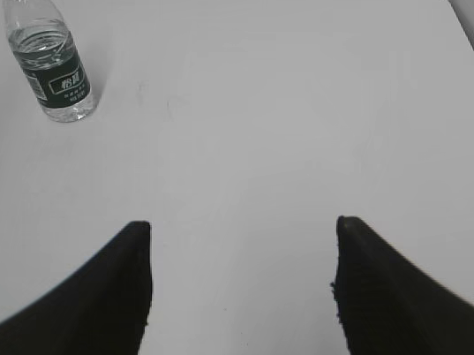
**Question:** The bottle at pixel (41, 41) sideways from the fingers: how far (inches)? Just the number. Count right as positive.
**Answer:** -7.2

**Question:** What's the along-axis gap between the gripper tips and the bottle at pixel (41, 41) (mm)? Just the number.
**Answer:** 321

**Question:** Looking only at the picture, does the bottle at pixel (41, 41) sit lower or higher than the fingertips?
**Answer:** higher

